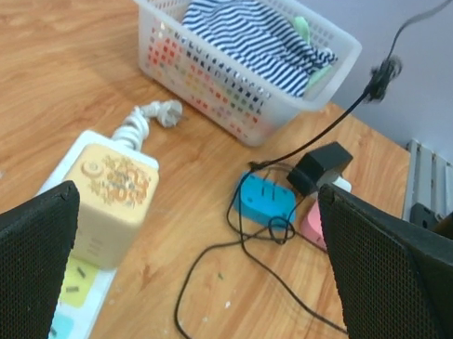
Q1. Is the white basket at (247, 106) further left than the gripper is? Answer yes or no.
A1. no

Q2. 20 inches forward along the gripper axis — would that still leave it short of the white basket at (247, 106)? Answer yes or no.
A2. no

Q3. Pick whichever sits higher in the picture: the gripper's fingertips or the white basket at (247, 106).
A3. the white basket at (247, 106)

